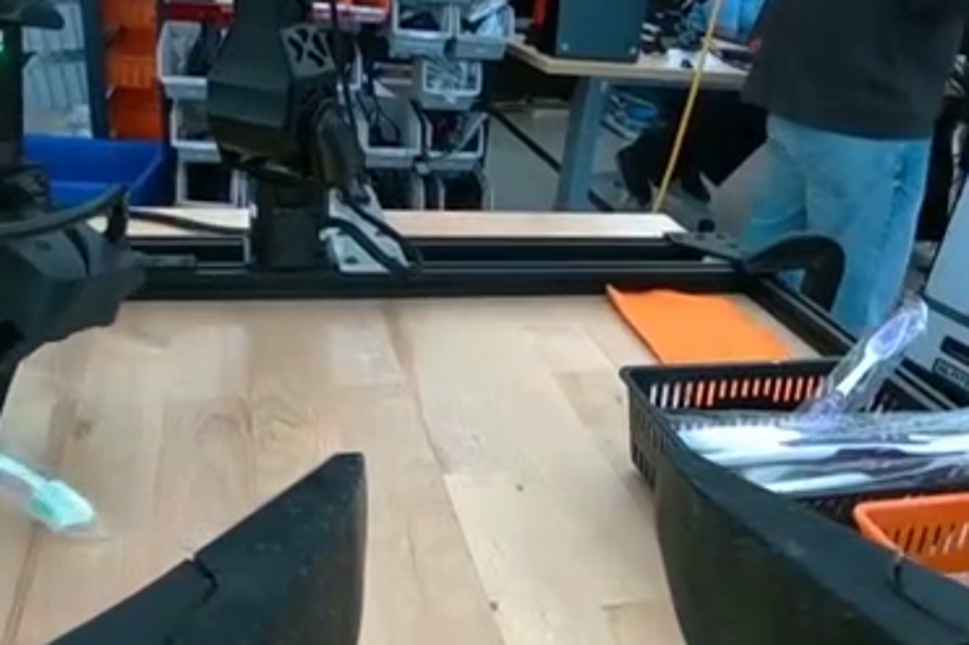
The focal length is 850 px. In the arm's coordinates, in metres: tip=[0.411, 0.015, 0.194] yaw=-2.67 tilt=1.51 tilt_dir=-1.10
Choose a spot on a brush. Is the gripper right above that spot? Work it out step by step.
Brush: at (37, 494)
Spot straight below the gripper: below the image
Gap right in the image ≈ -0.179 m
Gap up in the image ≈ 0.226 m
Image right, in the arm's axes = (cos(yaw), sin(yaw)) = (cos(-2.67), sin(-2.67)) = (-0.891, -0.454)
Image up, in the arm's axes = (-sin(yaw), cos(yaw)) = (0.454, -0.891)
Move = gap right × image right + gap up × image up = -0.179 × (-0.891, -0.454) + 0.226 × (0.454, -0.891) = (0.262, -0.120) m
Goal = tip + move = (0.411, 0.015) + (0.262, -0.120) = (0.673, -0.105) m
Length of the move = √(0.262² + (-0.120)²) = 0.288 m
Lined up (within 0.02 m)? 0.288 ≥ 0.02, so no
